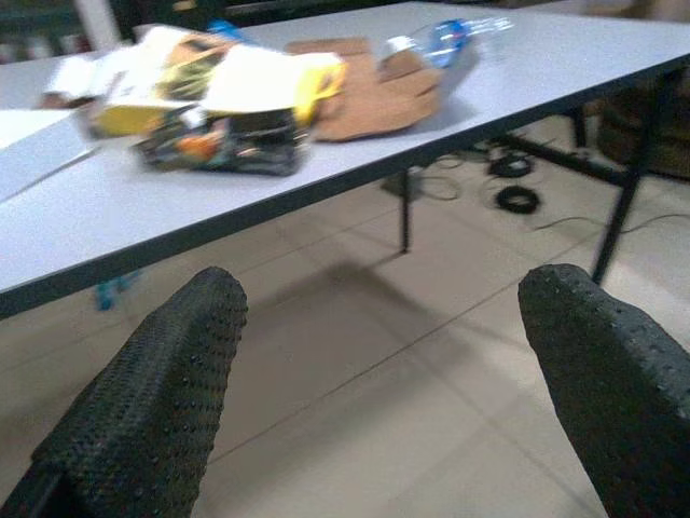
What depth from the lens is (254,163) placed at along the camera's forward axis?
0.306 meters

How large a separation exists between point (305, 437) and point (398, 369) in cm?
26.7

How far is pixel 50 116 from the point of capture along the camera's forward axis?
344 millimetres

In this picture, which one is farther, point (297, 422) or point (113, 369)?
point (297, 422)

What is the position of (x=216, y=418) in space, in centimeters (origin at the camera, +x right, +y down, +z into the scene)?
(-2.5, 3.1, 8.5)

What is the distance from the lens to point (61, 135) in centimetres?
34.4

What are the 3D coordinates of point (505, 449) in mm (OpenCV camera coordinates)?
(317, 378, 867)

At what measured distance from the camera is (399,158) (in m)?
0.340

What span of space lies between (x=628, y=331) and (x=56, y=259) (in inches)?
10.90

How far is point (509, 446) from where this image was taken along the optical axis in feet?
2.862

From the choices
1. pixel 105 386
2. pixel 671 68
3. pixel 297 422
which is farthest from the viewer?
pixel 297 422

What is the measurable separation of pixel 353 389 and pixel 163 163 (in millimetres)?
786

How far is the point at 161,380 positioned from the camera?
6.2 cm

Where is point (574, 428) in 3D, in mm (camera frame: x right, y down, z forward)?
(41, 31, 79)

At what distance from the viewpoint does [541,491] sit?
0.802 metres

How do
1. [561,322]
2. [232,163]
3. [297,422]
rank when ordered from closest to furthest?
[561,322], [232,163], [297,422]

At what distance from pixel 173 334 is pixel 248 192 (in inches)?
9.30

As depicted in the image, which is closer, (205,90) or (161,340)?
(161,340)

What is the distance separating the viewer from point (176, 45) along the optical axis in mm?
400

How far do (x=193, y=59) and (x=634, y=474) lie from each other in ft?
1.395

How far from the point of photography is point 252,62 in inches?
15.28

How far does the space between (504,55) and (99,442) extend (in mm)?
646

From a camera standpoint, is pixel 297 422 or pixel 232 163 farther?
pixel 297 422
